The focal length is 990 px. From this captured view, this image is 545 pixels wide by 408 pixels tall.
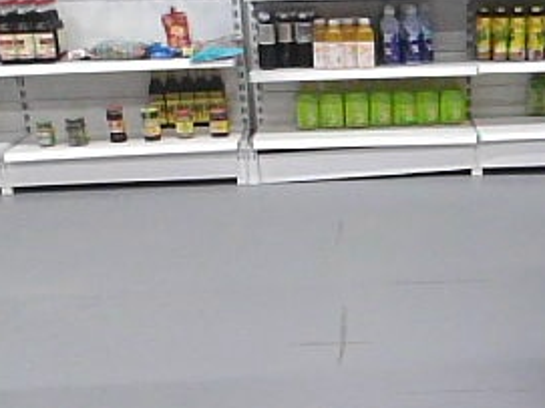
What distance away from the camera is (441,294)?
2715 mm

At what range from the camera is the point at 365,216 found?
3474 millimetres

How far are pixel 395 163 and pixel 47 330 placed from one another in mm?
1702

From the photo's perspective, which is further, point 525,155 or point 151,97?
point 151,97

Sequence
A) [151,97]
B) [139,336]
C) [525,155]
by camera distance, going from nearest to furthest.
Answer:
[139,336]
[525,155]
[151,97]

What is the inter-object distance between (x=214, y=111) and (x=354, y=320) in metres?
1.694

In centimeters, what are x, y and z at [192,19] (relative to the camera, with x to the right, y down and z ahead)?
(-32.1, -75.2, 422.2)

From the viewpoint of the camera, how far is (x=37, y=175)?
404.3 cm

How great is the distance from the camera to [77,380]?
2.393 meters

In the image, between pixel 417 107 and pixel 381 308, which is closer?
pixel 381 308

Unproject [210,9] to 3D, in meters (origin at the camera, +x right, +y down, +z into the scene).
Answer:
(-0.247, -0.791, 4.200)

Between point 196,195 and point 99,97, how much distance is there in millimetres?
712

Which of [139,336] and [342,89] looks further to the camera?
[342,89]

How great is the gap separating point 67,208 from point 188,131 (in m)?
0.579

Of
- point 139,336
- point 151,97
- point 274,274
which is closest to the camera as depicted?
point 139,336

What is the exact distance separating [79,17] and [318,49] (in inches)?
39.93

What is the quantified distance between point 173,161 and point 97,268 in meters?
0.933

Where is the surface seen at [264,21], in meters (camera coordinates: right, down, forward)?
(-0.028, -0.718, 4.018)

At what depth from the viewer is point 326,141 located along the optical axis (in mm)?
3961

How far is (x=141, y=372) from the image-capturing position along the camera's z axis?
94.45 inches

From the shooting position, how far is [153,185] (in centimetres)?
404.5

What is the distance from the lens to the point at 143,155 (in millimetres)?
3986

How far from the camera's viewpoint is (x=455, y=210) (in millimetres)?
3476
